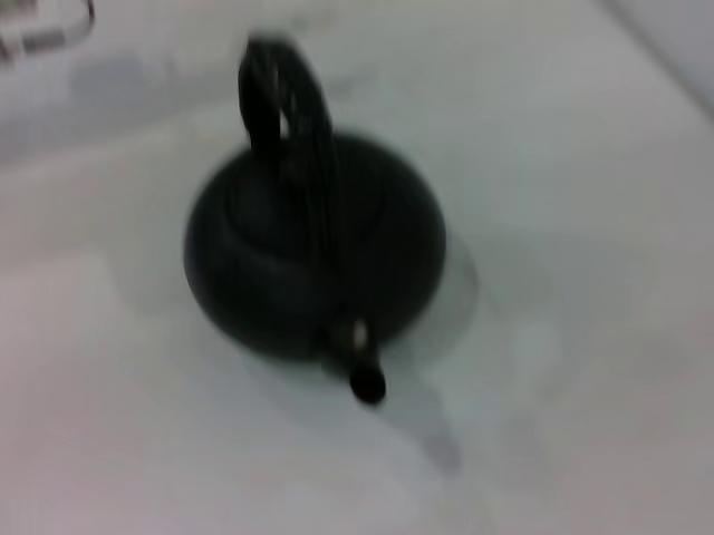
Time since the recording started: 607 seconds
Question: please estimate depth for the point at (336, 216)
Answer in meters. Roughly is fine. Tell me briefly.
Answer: About 0.29 m.

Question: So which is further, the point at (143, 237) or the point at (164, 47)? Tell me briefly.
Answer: The point at (164, 47) is further.

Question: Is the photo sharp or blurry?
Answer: Blurry

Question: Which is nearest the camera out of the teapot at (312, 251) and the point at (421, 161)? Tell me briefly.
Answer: The teapot at (312, 251), I think.

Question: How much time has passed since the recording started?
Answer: 607 seconds

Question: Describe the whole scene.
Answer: A dark, rounded teapot with an arched handle and a short spout sits on a pale, whitish surface. It casts soft shadows, and a bit of a dark, thin shape shows at the top left corner. The picture is out of focus.

